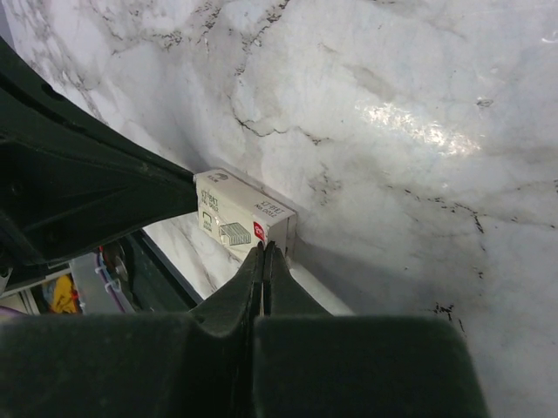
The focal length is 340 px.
- How far off is the spot at x=510, y=255 from whoever took this picture? Answer in millimeters.
- Roughly 88mm
- Which is more close to camera, the spot at x=44, y=38 or the spot at x=389, y=250?
- The spot at x=389, y=250
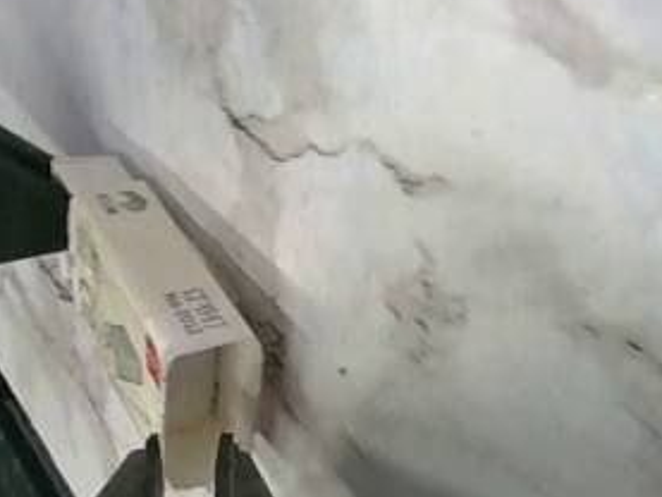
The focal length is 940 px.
- How far off is the spot at x=252, y=247 from whoever took this picture? Answer in millimeters.
- Roughly 163mm
- Which is more close to camera, the spot at x=469, y=156 or the spot at x=75, y=249?
- The spot at x=469, y=156
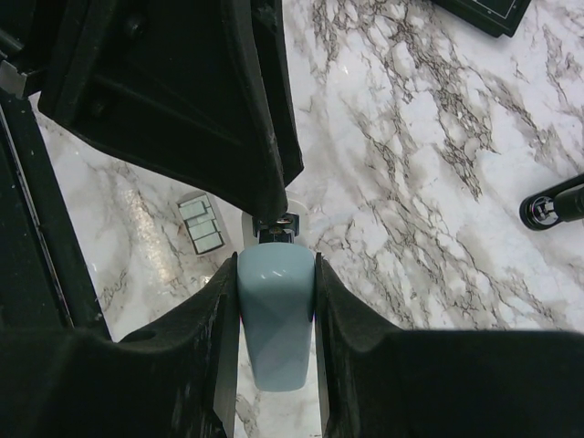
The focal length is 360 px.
- How far off is the spot at x=173, y=299 from whoever took this picture? Answer in millimeters.
- Roughly 328mm
- Which is more close to camera, the spot at x=422, y=251 or the spot at x=327, y=338?
- The spot at x=327, y=338
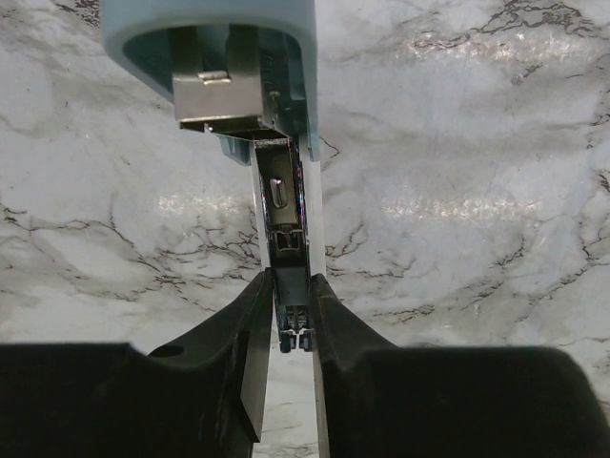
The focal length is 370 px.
- How far off is the spot at x=540, y=152 from whoever took this picture? Answer in millimeters.
- Roughly 161mm
- Which is more close to camera, the spot at x=377, y=46 or the spot at x=545, y=305?
- The spot at x=377, y=46
